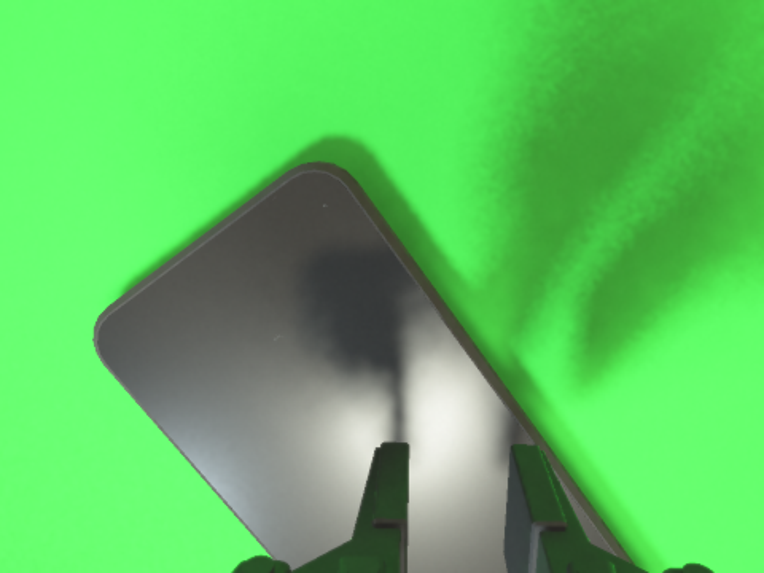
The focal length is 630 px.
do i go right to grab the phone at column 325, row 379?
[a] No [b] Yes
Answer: [a]
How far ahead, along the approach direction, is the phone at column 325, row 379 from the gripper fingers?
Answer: 21 mm
